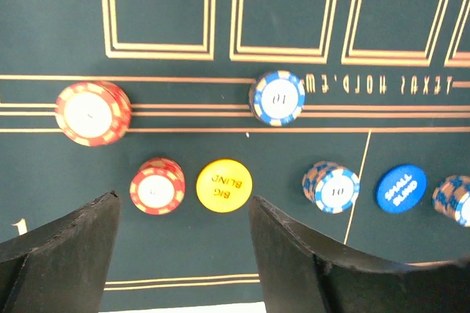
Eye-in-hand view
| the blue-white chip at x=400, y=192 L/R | Right |
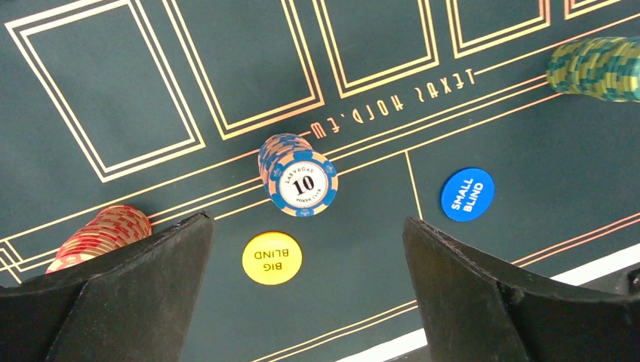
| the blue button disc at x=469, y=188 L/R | Right |
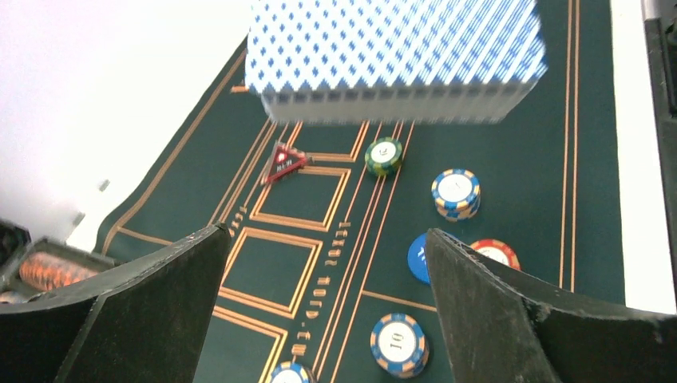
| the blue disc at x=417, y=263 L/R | Right |
